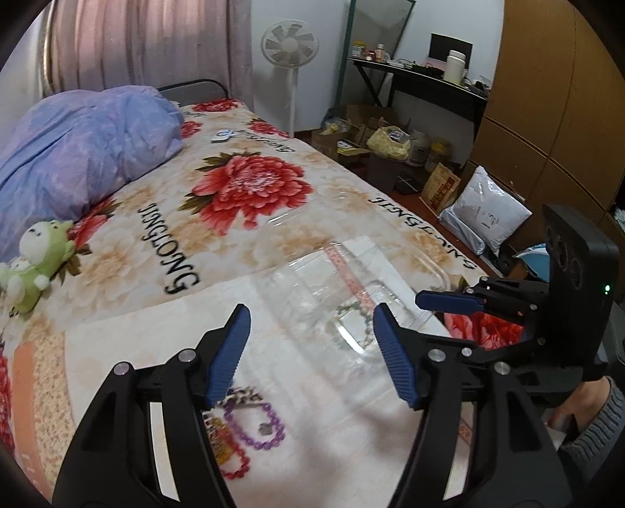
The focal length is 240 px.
Question: Compute the depth difference, the surface at (335, 117) minus the surface at (493, 368). Answer in a sentence.
Answer: Depth-wise, the surface at (335, 117) exceeds the surface at (493, 368) by 150.2 cm.

Question: Which one's further back, the surface at (258, 69) or the surface at (494, 173)? Answer in a sentence.
Answer: Of the surface at (258, 69) and the surface at (494, 173), the one with the larger depth is the surface at (258, 69).

Question: Checking: how far is the surface at (392, 267) from my camera right now? Answer in a sentence.
Answer: The z-distance from the camera to the surface at (392, 267) is 35.7 cm.

Question: how far away is the surface at (150, 99) from the camera in this shot
Answer in a sentence.
Answer: As far as I can tell, the surface at (150, 99) is 49.0 cm from the camera.

Question: What distance separates the surface at (306, 68) from the camera? Answer in a sentence.
Answer: In this image, the depth of the surface at (306, 68) is roughly 133.9 cm.

Question: What is the Euclidean distance between the surface at (392, 267) and the surface at (258, 69)? Answer in a sentence.
Answer: The 3D distance between the surface at (392, 267) and the surface at (258, 69) comes to 152.4 cm.

